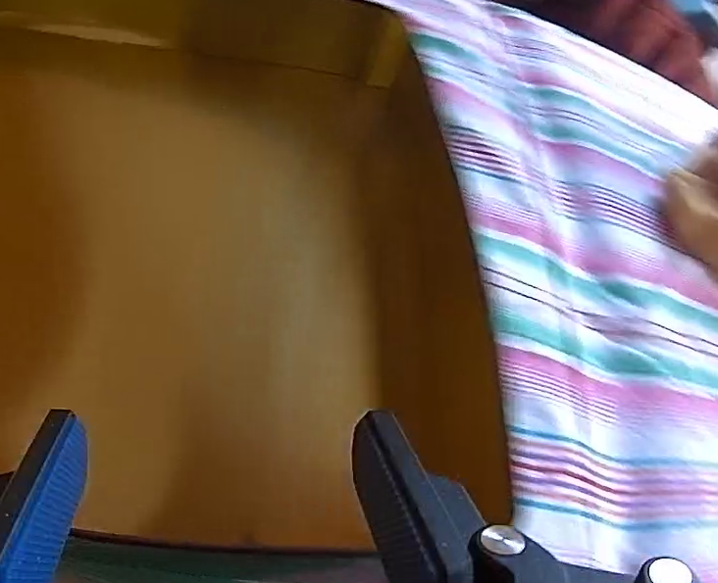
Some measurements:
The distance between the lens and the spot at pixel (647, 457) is 25.1 cm.
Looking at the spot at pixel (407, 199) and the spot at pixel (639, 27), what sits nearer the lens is the spot at pixel (407, 199).
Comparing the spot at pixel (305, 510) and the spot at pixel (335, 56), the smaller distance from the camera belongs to the spot at pixel (305, 510).
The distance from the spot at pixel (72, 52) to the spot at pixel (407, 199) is 19.8 cm.
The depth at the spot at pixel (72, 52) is 28.4 cm.
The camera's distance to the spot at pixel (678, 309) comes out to 32.1 cm.
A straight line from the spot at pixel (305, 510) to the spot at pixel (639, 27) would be 71.6 cm long.
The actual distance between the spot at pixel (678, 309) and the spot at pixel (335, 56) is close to 24.7 cm.
